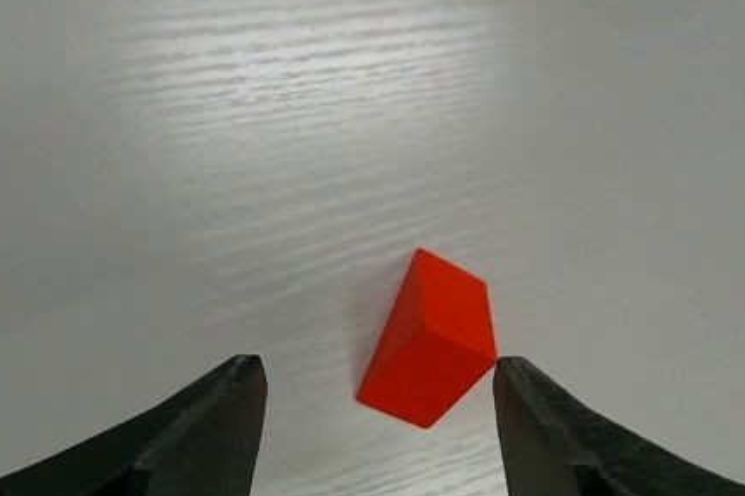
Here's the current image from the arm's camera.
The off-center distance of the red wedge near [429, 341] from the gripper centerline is 1.3 cm right.
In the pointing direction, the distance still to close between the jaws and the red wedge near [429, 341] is 2.0 cm.
